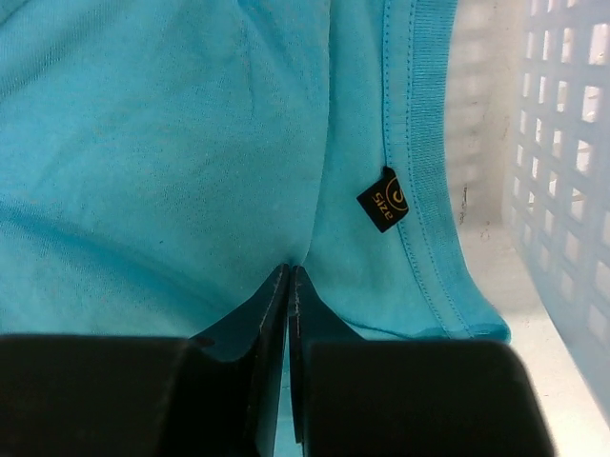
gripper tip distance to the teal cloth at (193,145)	6.1 cm.
